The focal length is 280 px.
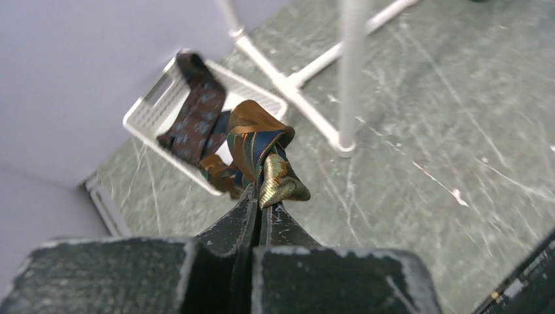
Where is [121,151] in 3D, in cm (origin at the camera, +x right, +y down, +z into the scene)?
(-36.9, -1.8, 66.7)

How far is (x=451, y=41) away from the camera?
578 mm

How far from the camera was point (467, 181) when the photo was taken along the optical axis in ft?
1.585

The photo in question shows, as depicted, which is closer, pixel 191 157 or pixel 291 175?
pixel 291 175

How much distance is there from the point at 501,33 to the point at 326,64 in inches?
13.73

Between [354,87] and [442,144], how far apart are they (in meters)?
0.285

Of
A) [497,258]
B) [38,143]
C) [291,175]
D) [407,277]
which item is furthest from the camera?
[38,143]

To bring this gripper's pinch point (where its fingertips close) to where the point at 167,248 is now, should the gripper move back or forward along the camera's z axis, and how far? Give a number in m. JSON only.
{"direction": "back", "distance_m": 0.115}

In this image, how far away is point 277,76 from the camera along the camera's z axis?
1.993 feet

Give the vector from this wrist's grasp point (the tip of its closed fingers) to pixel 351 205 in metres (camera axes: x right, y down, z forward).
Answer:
(0.141, 0.068, 0.363)

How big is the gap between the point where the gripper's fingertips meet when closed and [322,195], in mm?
395

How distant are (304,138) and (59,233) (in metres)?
0.490

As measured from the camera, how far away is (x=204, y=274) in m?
0.041

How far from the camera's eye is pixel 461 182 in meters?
0.485

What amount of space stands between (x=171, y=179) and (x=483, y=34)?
2.343ft

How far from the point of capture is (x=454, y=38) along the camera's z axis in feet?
1.897

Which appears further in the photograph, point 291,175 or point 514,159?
point 514,159

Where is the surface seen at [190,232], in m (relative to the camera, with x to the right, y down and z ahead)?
(-0.173, 0.147, 0.562)

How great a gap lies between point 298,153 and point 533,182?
39.8 centimetres

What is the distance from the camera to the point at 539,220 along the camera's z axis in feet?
1.447

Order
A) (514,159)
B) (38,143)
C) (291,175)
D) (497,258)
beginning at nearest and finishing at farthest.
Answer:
(291,175)
(497,258)
(514,159)
(38,143)

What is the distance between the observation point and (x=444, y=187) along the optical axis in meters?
0.488

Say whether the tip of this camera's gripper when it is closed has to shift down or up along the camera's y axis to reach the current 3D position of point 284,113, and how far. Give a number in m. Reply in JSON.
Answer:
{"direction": "up", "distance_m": 0.099}

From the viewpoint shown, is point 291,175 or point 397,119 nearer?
point 291,175

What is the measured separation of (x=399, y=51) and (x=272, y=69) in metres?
0.273

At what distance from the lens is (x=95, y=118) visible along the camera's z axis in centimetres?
57.9

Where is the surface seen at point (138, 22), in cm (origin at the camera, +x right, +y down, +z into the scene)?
(-25.2, -24.9, 51.1)
